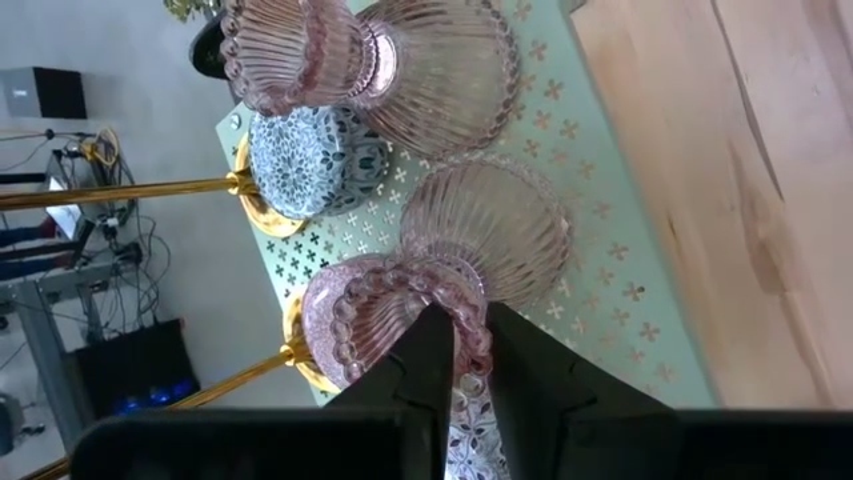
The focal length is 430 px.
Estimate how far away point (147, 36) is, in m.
2.038
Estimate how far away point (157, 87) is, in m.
2.069
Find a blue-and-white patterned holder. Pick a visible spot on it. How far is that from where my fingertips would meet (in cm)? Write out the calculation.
Where the fingertips would meet: pixel (470, 319), depth ≈ 11.0 cm
Blue-and-white patterned holder: pixel (313, 160), depth ≈ 17.7 cm
Forward = object depth - fingertip depth = 17.7 - 11.0 = 6.7 cm
Right of the fingertips ≈ -5.8 cm
Down from the fingertips ≈ -5.3 cm
Straight-line distance = sqrt(forward^2 + right^2 + down^2) = sqrt(6.7^2 + (-5.8)^2 + (-5.3)^2) = 10.3 cm
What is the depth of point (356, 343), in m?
0.114
